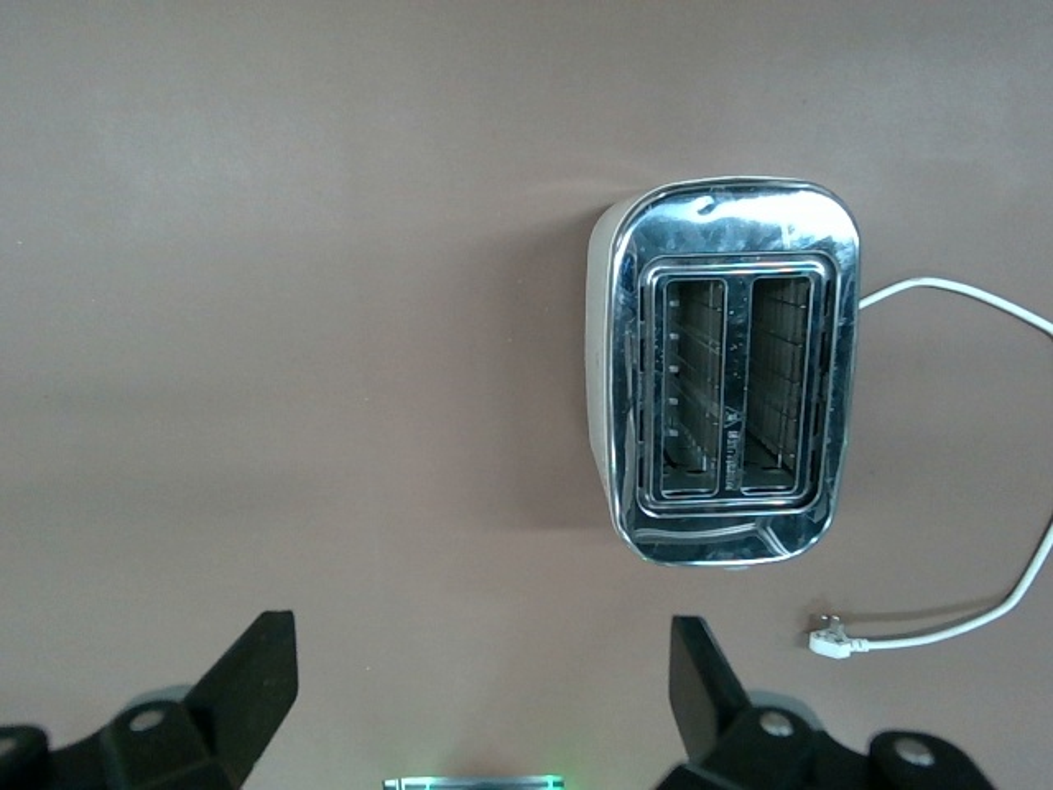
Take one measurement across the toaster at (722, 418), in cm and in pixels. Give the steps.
True span ~ 24.7 cm
Endpoints: (722, 178), (722, 565)
Span in the image = 565 - 178 = 387 px
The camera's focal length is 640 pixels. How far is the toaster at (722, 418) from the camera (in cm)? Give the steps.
Distance from the camera = focal length * true span / span in the image = 640 * 24.7 / 387 = 40.8 cm
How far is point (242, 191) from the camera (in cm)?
53.3
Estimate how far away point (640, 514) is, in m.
0.418
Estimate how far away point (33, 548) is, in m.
0.615
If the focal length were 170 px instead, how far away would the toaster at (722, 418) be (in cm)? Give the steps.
Distance from the camera = focal length * true span / span in the image = 170 * 24.7 / 387 = 10.9 cm
